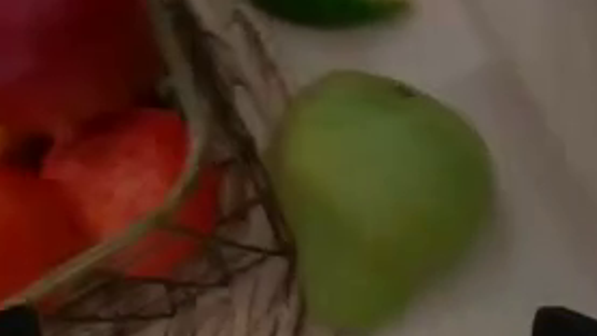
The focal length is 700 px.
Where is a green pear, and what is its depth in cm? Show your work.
Pixel: (384, 179)
Opposite edges: (354, 71), (415, 293)
Span in the image = √((415 - 354)² + (293 - 71)²) = 230 px
True span ≈ 8.3 cm
Distance = focal length × true span / span in the image = 700 × 8.3 / 230 = 25.3 cm
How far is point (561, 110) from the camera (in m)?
0.27
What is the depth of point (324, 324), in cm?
27.9
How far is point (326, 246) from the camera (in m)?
0.25
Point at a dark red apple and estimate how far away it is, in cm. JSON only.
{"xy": [29, 7], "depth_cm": 20.7}
